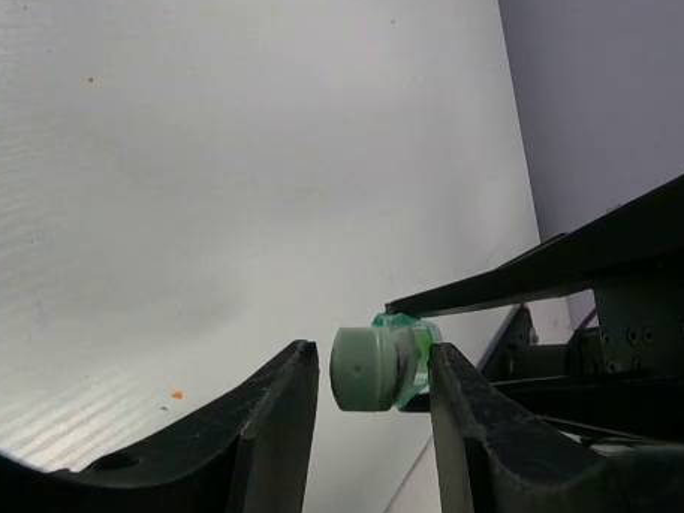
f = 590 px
Prompt: The spot at column 190, row 486 is less than 13 centimetres from camera, true? Answer yes or no.
Response: yes

Prompt: Depth check: is the spot at column 398, row 443 in front of the spot at column 238, row 503 from the camera's point of view? Answer yes or no.
Response: no

Prompt: Say which is nearer to the lens: the spot at column 576, row 235 or the spot at column 133, row 0.
Response: the spot at column 576, row 235

Prompt: please estimate depth for the spot at column 151, row 243
(Unit: centimetres) Say it as you would aloud.
Response: twenty-two centimetres

Prompt: Is the camera more than 30 centimetres away from the spot at column 416, row 127? Answer yes or no.
Response: yes

